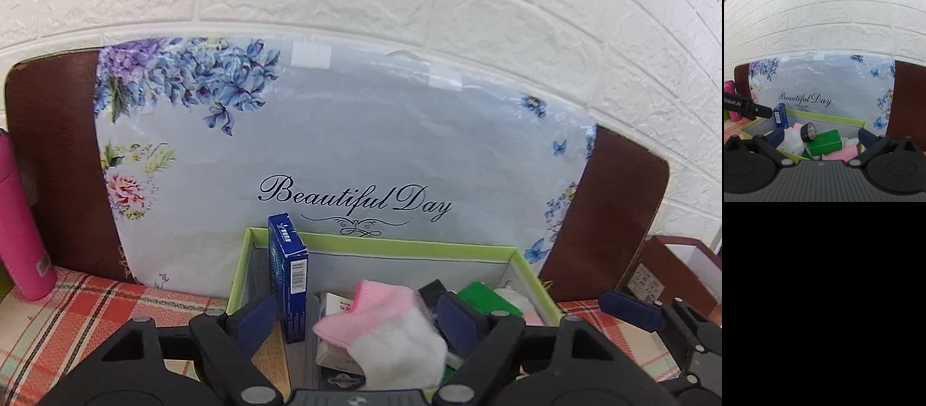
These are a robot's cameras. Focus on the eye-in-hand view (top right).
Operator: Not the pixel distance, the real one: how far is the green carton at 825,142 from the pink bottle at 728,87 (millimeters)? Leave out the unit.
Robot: 480
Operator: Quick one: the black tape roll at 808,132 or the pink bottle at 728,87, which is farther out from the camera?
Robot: pink bottle
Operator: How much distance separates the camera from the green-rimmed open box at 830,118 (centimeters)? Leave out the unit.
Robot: 30.7
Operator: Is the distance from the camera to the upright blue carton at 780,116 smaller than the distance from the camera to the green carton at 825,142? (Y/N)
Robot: N
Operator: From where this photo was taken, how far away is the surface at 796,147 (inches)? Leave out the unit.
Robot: 8.2
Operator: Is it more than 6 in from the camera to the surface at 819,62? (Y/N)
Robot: Y
